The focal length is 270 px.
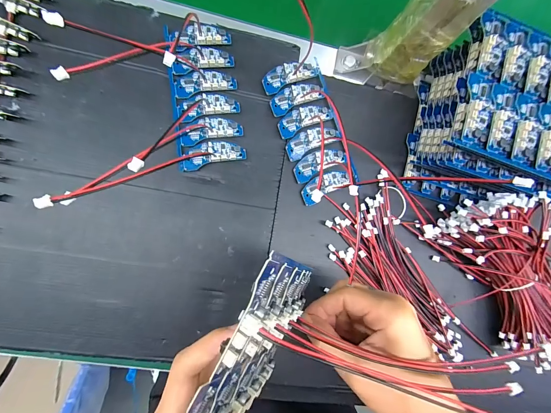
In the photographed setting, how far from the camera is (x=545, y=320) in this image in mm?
292

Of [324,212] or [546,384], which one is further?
[546,384]

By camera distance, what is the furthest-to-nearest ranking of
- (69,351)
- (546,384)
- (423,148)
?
1. (546,384)
2. (423,148)
3. (69,351)

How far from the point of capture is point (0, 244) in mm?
254

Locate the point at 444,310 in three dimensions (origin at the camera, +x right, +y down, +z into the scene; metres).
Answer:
(0.198, 0.122, 0.313)

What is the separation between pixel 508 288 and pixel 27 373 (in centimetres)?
127.2

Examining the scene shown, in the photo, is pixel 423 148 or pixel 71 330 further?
pixel 423 148

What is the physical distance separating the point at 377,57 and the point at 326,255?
0.733 ft

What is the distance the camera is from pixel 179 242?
10.86 inches

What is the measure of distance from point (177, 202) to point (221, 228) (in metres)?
0.053

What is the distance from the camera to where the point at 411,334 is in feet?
0.592

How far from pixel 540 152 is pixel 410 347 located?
221 mm

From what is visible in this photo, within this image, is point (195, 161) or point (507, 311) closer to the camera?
point (195, 161)

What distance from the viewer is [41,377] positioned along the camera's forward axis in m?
0.882

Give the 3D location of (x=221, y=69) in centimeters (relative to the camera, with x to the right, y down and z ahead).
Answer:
(-5.9, -15.1, 29.5)

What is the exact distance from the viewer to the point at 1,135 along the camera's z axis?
0.265 metres

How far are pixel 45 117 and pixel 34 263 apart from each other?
0.145 meters

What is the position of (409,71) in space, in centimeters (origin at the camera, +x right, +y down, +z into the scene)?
(14.4, -14.5, 28.8)

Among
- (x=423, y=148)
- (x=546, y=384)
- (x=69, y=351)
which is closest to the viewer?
(x=69, y=351)

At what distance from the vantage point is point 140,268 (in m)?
0.268

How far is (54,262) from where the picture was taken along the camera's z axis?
0.843 ft

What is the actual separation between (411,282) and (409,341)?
0.467ft

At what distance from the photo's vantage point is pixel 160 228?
0.900 ft
